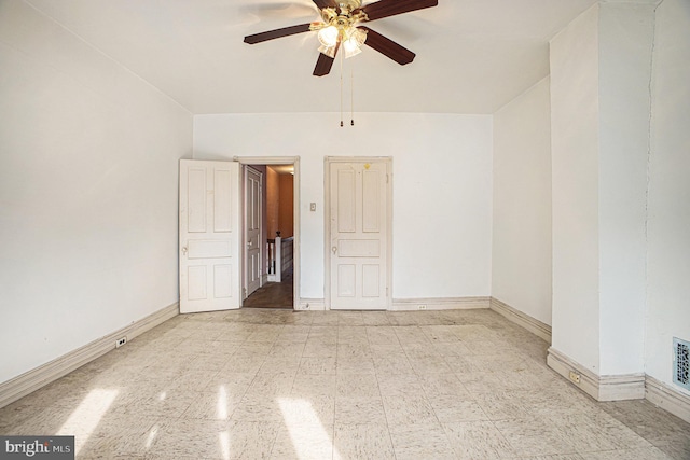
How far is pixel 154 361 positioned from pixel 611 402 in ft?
12.6

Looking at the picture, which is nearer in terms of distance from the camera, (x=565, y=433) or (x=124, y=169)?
(x=565, y=433)

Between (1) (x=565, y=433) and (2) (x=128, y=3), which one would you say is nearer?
(1) (x=565, y=433)

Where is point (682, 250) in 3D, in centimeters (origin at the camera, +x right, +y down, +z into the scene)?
(232, 14, 190)

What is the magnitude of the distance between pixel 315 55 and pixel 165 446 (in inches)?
130

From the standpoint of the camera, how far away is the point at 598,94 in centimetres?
207

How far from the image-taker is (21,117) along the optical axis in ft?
6.82

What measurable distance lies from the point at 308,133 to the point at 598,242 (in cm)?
360

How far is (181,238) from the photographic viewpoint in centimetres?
392

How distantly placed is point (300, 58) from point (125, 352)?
347cm

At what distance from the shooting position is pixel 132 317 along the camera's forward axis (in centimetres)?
315

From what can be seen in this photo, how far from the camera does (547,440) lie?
1690mm

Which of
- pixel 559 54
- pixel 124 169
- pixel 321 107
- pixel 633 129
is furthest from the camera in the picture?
pixel 321 107

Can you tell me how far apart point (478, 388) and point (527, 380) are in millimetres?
481

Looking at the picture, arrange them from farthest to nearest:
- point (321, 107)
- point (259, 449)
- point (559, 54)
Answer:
point (321, 107) > point (559, 54) > point (259, 449)

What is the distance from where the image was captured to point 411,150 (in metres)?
4.23

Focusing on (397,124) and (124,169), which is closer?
(124,169)

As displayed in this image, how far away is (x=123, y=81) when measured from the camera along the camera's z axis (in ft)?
9.82

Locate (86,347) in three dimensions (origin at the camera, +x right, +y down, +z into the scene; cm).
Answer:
(-241, 110, 259)

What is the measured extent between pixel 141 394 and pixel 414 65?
3864 millimetres

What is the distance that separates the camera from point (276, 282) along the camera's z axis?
632 centimetres

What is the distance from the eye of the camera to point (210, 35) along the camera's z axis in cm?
246

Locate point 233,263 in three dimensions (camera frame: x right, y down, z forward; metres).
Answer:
(-1.68, 0.50, 4.17)
